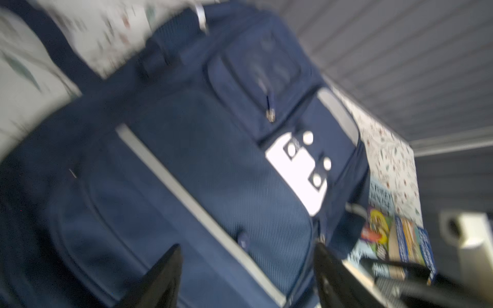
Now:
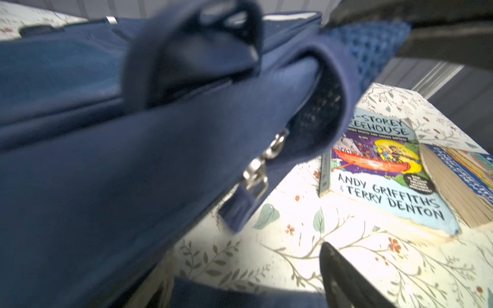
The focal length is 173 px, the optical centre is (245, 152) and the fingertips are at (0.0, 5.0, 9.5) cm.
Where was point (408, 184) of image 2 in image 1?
[375, 252]
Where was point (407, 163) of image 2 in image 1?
[381, 234]
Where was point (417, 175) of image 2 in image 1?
[383, 246]
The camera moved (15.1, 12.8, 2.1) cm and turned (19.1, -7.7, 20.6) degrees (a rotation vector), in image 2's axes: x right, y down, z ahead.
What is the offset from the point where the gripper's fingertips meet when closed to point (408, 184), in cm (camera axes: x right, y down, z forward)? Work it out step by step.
In image 1: (375, 252)
Lens distortion: small, but non-square pixels can throw off triangulation
Depth ≈ 21.1 cm
Right of the camera ≈ 19.9 cm
Down from the camera ≈ 3.7 cm
Offset = (right, down, depth) - fingertips = (19.9, 3.7, 21.1) - (0.0, 5.0, 9.5) = (19.9, -1.3, 11.6) cm
Between the fingers? no
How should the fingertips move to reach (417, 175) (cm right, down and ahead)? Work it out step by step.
In image 1: (383, 246)
Lens distortion: small, but non-square pixels can throw off triangulation
Depth ≈ 22.2 cm
Right of the camera ≈ 22.1 cm
Down from the camera ≈ 2.7 cm
Offset = (right, down, depth) - fingertips = (22.1, 2.7, 22.2) - (0.0, 5.0, 9.5) = (22.1, -2.3, 12.7) cm
Between the fingers? no
